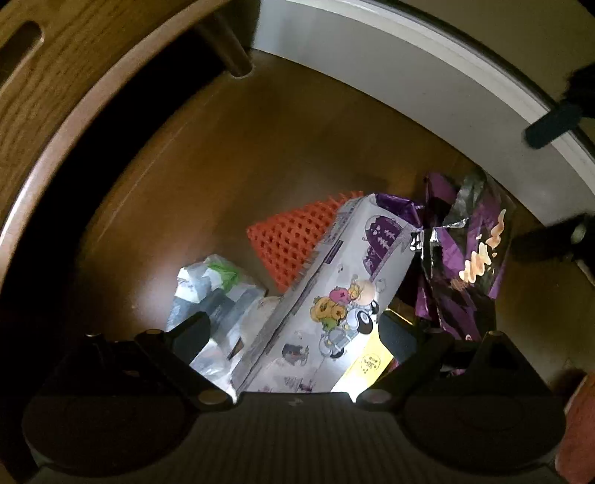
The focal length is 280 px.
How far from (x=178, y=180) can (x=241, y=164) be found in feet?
0.228

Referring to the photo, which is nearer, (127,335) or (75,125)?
(75,125)

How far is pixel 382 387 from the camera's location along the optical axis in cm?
6.2

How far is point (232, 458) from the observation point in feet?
0.130

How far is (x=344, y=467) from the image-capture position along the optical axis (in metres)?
0.038

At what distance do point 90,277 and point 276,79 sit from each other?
0.311 m

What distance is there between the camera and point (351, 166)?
0.256 m

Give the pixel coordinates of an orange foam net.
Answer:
[294,238]

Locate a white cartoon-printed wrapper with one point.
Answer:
(327,294)

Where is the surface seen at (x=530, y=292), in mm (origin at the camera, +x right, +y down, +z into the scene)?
(265, 50, 226)

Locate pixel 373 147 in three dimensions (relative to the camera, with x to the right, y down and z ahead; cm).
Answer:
(7.9, -10.0, 25.9)

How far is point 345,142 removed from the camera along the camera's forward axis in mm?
260

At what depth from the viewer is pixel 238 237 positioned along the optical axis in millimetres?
251

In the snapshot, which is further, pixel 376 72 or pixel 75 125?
pixel 376 72

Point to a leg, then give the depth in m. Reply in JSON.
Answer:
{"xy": [234, 48], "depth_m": 0.254}

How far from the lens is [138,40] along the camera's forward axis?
15.2cm

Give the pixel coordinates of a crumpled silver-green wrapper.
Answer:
(212, 287)

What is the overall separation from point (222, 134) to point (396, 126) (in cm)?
18.5

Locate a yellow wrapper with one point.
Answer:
[372, 365]

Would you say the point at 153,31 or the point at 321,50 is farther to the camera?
the point at 321,50

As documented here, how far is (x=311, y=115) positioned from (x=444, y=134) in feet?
0.488

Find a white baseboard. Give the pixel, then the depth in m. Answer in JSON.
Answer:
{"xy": [428, 86], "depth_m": 0.223}

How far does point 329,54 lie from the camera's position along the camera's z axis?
26.0 centimetres
